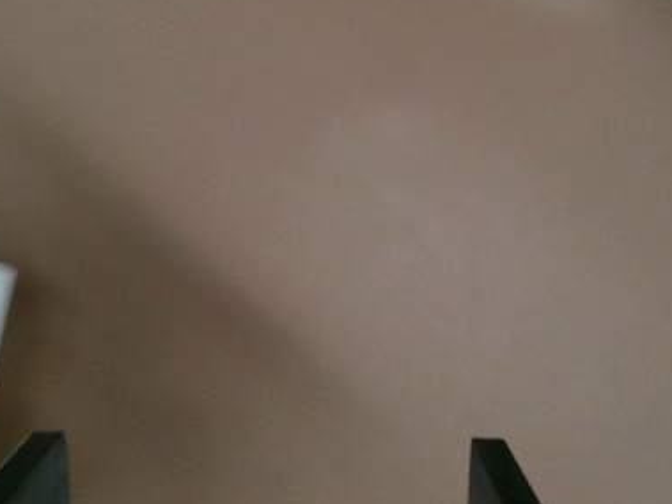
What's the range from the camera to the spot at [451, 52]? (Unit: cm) 47.9 centimeters
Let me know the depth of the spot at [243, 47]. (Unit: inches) 18.7 inches
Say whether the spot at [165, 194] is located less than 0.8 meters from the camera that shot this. Yes
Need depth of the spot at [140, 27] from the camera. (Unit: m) 0.471 meters
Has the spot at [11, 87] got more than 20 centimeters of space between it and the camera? Yes
